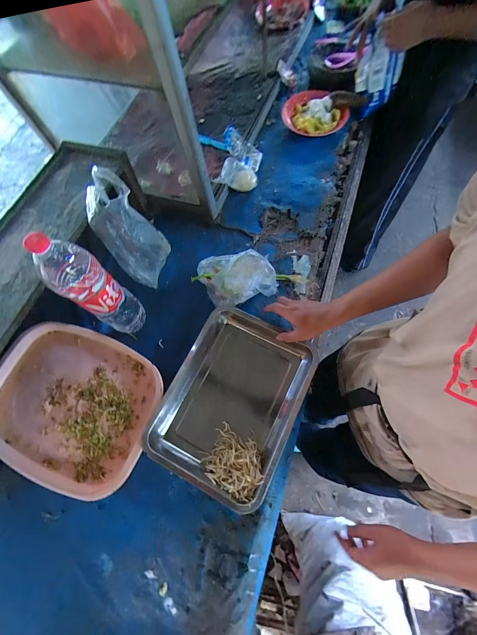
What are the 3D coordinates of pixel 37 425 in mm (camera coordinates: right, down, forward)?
(-438, 236, 566)

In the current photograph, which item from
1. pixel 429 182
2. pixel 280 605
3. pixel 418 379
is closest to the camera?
pixel 418 379

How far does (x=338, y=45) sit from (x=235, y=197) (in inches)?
23.17

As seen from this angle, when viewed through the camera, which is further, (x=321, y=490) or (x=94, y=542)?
(x=321, y=490)

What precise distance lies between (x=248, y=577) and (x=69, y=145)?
998mm

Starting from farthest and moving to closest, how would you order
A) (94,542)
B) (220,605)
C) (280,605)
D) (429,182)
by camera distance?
(429,182)
(280,605)
(94,542)
(220,605)

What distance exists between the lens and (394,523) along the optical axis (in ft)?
3.528

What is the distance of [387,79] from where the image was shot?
0.837 metres

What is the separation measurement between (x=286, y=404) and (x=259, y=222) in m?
0.499

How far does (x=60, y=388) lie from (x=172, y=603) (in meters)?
0.465

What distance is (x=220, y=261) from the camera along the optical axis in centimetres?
62.9

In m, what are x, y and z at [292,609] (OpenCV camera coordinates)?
(0.208, 1.131, 1.005)

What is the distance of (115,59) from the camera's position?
510 mm

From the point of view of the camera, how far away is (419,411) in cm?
33.0

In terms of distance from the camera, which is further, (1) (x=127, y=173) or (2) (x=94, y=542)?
(1) (x=127, y=173)

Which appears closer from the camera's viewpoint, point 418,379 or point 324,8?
point 418,379

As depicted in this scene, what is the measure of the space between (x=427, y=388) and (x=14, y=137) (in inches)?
115.47

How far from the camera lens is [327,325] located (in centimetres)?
50.6

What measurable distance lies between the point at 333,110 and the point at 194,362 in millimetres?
915

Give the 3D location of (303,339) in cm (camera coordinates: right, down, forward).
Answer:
(13.3, 4.6, 52.9)

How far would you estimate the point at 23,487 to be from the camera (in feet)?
1.770

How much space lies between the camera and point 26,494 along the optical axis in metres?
0.534

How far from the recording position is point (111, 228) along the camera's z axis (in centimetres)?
55.1
